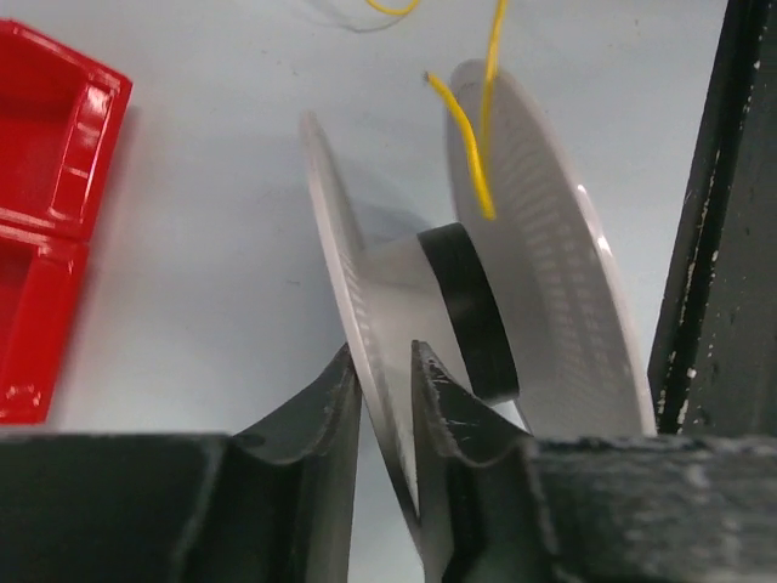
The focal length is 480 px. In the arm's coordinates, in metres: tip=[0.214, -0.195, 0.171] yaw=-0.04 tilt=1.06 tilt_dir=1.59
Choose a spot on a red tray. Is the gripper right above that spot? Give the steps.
Red tray: pixel (63, 102)
Where the gripper would land: (417, 365)
Error right in the picture ≈ -0.261 m
Error up in the picture ≈ 0.198 m
Picture right, in the arm's axes = (cos(yaw), sin(yaw)) = (cos(-0.04), sin(-0.04)) = (0.999, -0.040)
Picture up, in the arm's axes = (-sin(yaw), cos(yaw)) = (0.040, 0.999)
Move = error right · picture right + error up · picture up = -0.261 · (0.999, -0.040) + 0.198 · (0.040, 0.999) = (-0.253, 0.208) m
New position = tip + move = (0.214, -0.195) + (-0.253, 0.208) = (-0.039, 0.013) m
Length of the move = √((-0.253)² + 0.208²) = 0.328 m
Lined up (within 0.02 m)? 0.328 ≥ 0.02, so no
